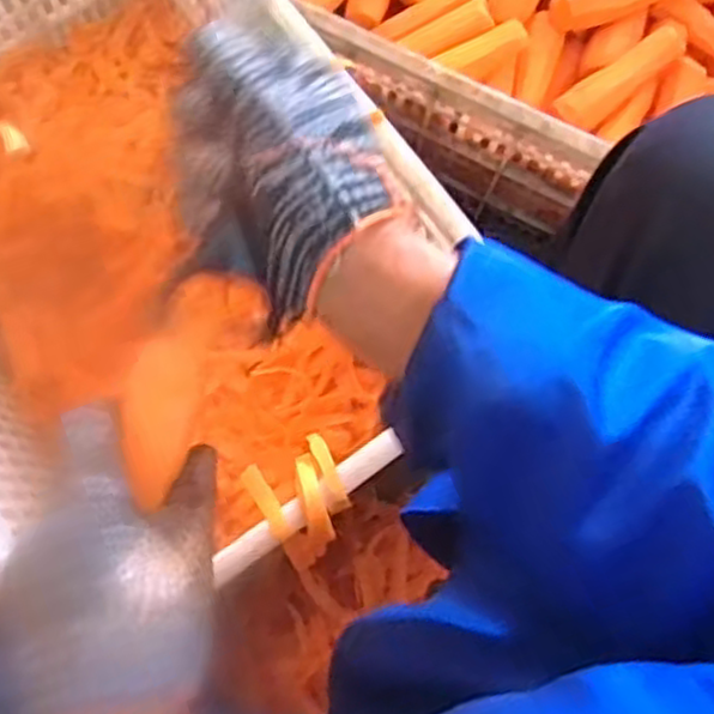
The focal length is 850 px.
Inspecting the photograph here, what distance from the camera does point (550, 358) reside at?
1.125ft

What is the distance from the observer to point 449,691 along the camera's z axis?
1.357 feet

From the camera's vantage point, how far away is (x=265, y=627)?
2.845 feet

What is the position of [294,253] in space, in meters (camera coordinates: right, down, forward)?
(-0.028, -0.044, 0.352)

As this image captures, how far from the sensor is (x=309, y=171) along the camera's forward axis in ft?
1.108

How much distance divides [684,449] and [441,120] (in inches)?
21.32

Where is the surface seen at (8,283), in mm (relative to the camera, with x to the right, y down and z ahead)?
(-388, -83, 904)

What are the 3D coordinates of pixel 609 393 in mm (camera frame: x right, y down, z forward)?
(97, 13, 346)

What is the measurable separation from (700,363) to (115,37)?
0.808 metres

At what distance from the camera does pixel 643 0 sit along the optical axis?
848mm

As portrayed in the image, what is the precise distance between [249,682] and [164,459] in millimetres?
572

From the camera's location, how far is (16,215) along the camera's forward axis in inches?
35.33

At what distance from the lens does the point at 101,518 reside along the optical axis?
336mm

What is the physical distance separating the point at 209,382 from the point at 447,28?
41.9 centimetres

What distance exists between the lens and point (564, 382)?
34.0 cm

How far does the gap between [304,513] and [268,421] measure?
7.48 inches

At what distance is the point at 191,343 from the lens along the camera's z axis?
0.371m

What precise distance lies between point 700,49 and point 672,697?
75.2cm
